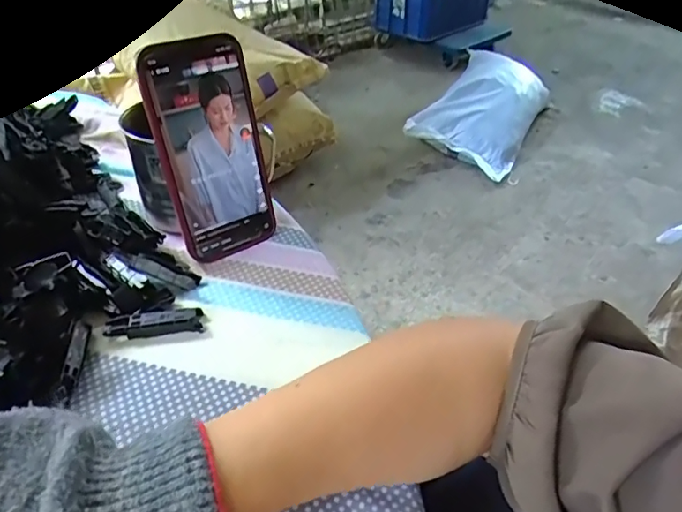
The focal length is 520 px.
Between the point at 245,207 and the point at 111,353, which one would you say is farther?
the point at 245,207

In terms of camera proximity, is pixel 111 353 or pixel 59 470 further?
pixel 111 353

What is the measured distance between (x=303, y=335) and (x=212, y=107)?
17.9 cm

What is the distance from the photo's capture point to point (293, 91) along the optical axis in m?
1.785

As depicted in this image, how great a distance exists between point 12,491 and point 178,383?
132 millimetres

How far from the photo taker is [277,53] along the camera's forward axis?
161.2cm

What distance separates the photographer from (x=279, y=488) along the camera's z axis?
0.761 ft

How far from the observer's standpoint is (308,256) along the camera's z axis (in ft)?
1.384

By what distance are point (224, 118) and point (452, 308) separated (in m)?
1.239

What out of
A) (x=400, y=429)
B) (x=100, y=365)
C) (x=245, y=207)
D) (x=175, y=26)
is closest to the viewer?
(x=400, y=429)

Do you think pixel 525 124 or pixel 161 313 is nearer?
pixel 161 313

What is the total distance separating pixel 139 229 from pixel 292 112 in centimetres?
150.4

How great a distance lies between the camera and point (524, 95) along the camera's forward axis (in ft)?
7.477

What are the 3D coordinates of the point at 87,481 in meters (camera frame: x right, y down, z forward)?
(-0.100, 0.089, 0.206)

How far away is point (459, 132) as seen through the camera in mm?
2177

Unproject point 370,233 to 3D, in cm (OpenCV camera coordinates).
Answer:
(10.3, -7.8, 178.6)

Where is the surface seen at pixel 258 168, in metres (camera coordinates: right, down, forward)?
(-0.066, -0.070, 0.411)

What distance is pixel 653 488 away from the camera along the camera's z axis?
0.212 m

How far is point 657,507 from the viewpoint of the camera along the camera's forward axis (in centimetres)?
21.2

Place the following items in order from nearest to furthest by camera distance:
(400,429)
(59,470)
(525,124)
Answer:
(59,470) < (400,429) < (525,124)

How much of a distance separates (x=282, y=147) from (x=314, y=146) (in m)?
0.130

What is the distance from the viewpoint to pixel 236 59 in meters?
0.376

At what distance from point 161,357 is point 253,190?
5.85 inches
